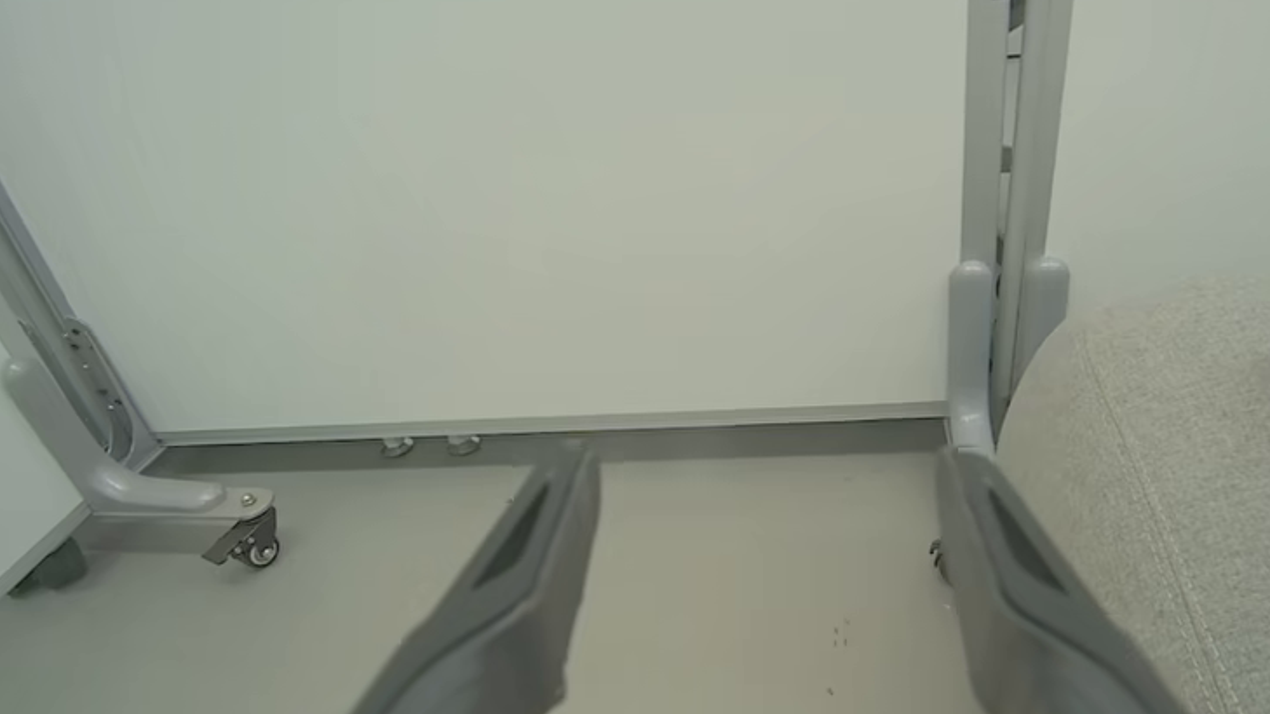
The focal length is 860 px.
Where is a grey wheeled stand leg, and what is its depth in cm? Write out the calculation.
Position in the image: (135, 498)
Opposite edges: (22, 414), (276, 557)
Apparent size = √((276 - 22)² + (557 - 414)²) = 291 px
Actual size ≈ 28.5 cm
Depth = focal length × actual size / apparent size = 860 × 28.5 / 291 = 84.2 cm
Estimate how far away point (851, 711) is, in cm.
68.8
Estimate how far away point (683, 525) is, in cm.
89.6
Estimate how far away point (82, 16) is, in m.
0.75
